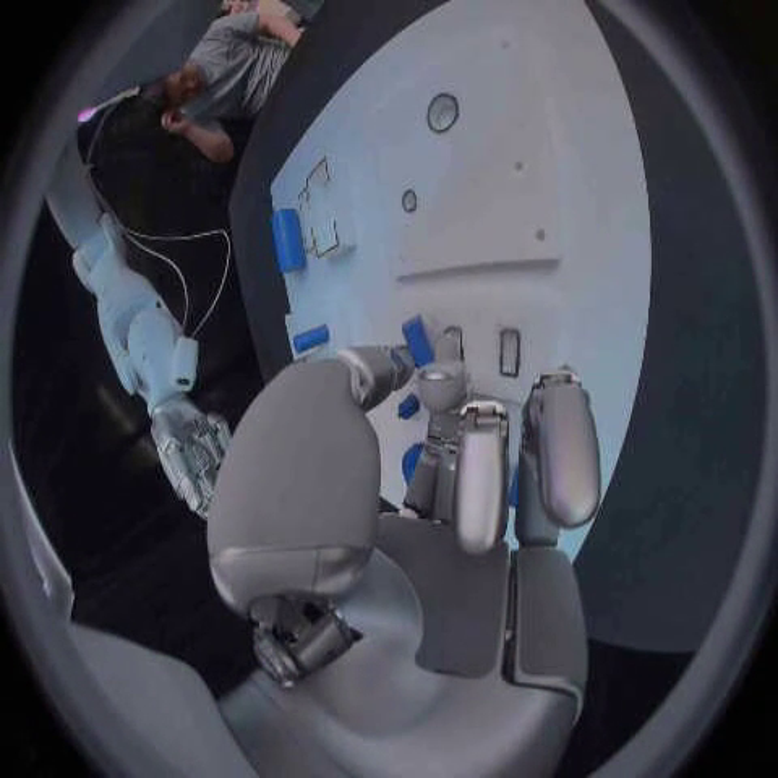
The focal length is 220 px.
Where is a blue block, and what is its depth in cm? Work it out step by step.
Pixel: (287, 234)
Endpoints: (283, 209), (293, 271)
Size in pixels = √((293 - 283)² + (271 - 209)²) = 63 px
Actual size ≈ 6.0 cm
Depth = focal length × actual size / size in pixels = 220 × 6.0 / 63 = 21.0 cm
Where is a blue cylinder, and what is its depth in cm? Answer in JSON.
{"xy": [316, 336], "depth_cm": 22.8}
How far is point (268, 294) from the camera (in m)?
0.340
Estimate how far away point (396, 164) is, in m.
0.125
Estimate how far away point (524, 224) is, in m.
0.091
